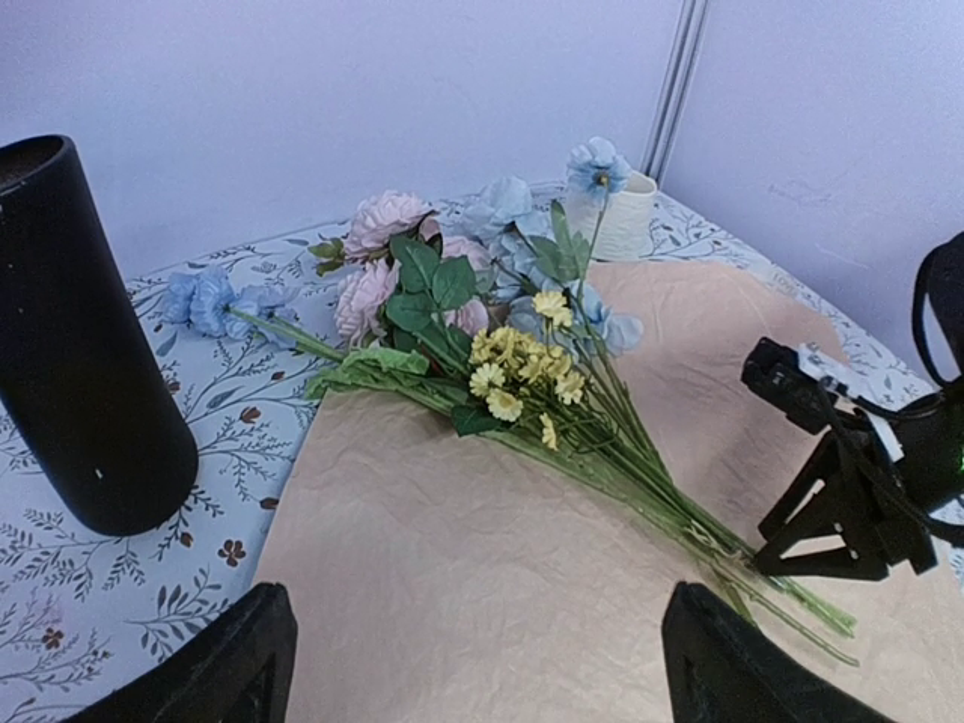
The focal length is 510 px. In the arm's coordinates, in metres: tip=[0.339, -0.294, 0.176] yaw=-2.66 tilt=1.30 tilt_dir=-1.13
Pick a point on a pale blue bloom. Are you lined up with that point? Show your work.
Pale blue bloom: pixel (600, 172)
Spot straight below the gripper: below the picture
Offset right in the picture ≈ 0.118 m
Offset up in the picture ≈ 0.399 m
Picture right, in the arm's axes = (cos(yaw), sin(yaw)) = (cos(-2.66), sin(-2.66)) = (-0.886, -0.463)
Picture up, in the arm's axes = (-sin(yaw), cos(yaw)) = (0.463, -0.886)
Move = offset right · picture right + offset up · picture up = 0.118 · (-0.886, -0.463) + 0.399 · (0.463, -0.886) = (0.080, -0.408) m
Goal = tip + move = (0.339, -0.294) + (0.080, -0.408) = (0.419, -0.702) m
Distance to move = √(0.080² + (-0.408)²) = 0.416 m
Lined up (within 0.02 m)? 0.416 ≥ 0.02, so no
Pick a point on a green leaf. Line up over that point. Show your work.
Green leaf: pixel (416, 256)
Spot straight below the gripper: below the picture
Offset right in the picture ≈ -0.032 m
Offset up in the picture ≈ 0.274 m
Picture right, in the arm's axes = (cos(yaw), sin(yaw)) = (cos(-2.66), sin(-2.66)) = (-0.886, -0.463)
Picture up, in the arm's axes = (-sin(yaw), cos(yaw)) = (0.463, -0.886)
Move = offset right · picture right + offset up · picture up = -0.032 · (-0.886, -0.463) + 0.274 · (0.463, -0.886) = (0.155, -0.228) m
Goal = tip + move = (0.339, -0.294) + (0.155, -0.228) = (0.494, -0.522) m
Distance to move = √(0.155² + (-0.228)²) = 0.276 m
Lined up before the move (within 0.02 m)? 0.276 ≥ 0.02, so no
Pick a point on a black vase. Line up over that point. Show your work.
Black vase: pixel (85, 395)
Spot straight below the gripper: below the picture
Offset right in the picture ≈ -0.171 m
Offset up in the picture ≈ 0.090 m
Picture right, in the arm's axes = (cos(yaw), sin(yaw)) = (cos(-2.66), sin(-2.66)) = (-0.886, -0.463)
Picture up, in the arm's axes = (-sin(yaw), cos(yaw)) = (0.463, -0.886)
Move = offset right · picture right + offset up · picture up = -0.171 · (-0.886, -0.463) + 0.090 · (0.463, -0.886) = (0.193, -0.001) m
Goal = tip + move = (0.339, -0.294) + (0.193, -0.001) = (0.532, -0.295) m
Distance to move = √(0.193² + (-0.001)²) = 0.193 m
Lined up before the move (within 0.02 m)? 0.193 ≥ 0.02, so no
